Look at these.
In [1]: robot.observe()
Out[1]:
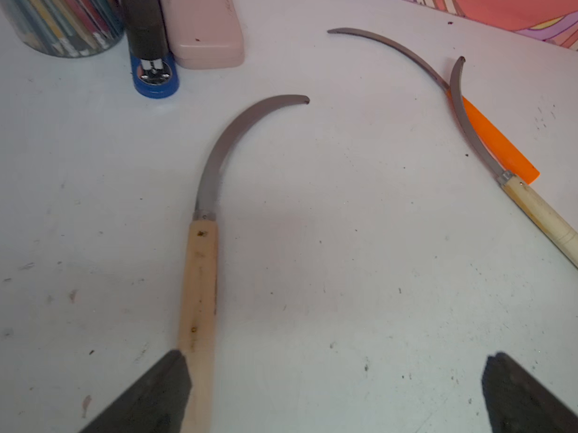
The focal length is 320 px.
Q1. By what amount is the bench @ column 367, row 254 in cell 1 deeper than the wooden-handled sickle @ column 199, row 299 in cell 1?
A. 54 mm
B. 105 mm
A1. A

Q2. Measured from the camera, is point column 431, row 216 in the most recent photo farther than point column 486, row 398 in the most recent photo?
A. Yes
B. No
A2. A

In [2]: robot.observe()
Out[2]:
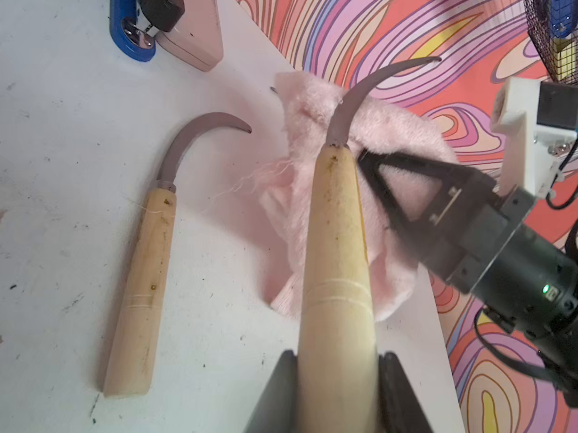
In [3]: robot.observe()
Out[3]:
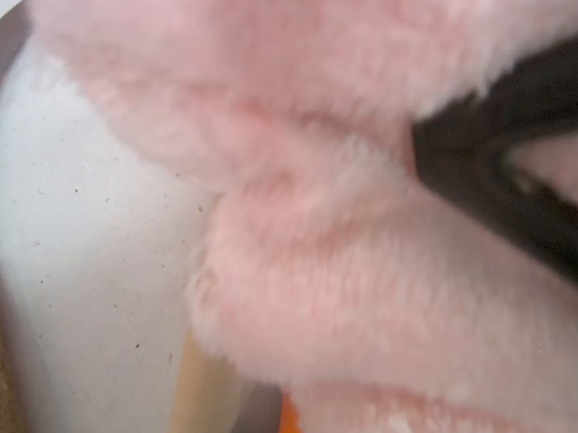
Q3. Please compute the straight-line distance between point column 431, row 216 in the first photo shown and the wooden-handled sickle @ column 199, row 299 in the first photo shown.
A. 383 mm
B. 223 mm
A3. B

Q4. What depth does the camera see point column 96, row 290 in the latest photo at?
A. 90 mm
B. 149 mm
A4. B

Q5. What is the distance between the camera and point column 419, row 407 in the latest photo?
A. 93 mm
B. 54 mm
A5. B

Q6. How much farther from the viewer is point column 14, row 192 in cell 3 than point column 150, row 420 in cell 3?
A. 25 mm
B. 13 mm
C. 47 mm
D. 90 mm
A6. A

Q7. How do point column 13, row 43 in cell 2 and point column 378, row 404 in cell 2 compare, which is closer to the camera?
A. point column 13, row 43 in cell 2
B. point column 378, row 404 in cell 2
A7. B

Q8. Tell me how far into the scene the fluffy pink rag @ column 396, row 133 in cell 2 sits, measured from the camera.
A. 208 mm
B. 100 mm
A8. A

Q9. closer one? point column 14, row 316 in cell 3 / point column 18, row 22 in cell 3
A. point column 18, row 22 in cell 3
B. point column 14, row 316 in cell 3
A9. B

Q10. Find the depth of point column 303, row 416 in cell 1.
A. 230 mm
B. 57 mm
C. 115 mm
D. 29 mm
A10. A

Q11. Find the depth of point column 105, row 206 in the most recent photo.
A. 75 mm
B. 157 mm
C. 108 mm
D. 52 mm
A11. B

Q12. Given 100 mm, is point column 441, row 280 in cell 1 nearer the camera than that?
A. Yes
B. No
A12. B

